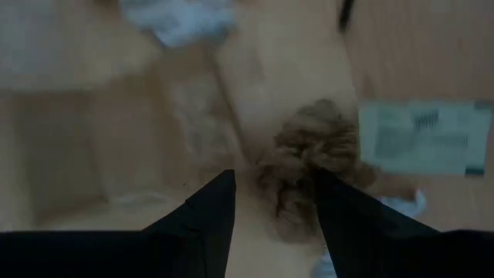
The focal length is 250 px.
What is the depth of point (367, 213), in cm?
6.8
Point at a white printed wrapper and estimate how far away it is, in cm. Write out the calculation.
Location: (424, 139)
Opposite edges: (425, 174), (426, 100)
Size in pixels = sqrt((426 - 425)^2 + (174 - 100)^2) = 74 px
Actual size: about 3.5 cm
Depth = focal length * actual size / size in pixels = 250 * 3.5 / 74 = 11.8 cm
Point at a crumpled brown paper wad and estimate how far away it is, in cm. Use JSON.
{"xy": [309, 167], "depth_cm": 11.9}
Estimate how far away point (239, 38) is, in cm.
12.8
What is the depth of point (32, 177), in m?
0.145
